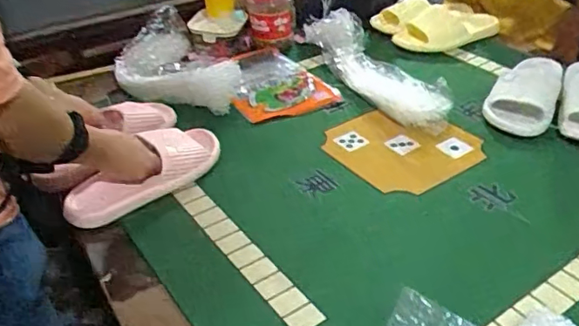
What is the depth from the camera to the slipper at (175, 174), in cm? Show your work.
Opposite edges: (63, 211), (216, 136)
True size across the view ~ 24.5 cm
Size in pixels = sqrt((216 - 63)**2 + (211 - 136)**2) = 170 px
Focal length ~ 560 px
Distance from the camera = focal length * true size / size in pixels = 560 * 24.5 / 170 = 80.7 cm
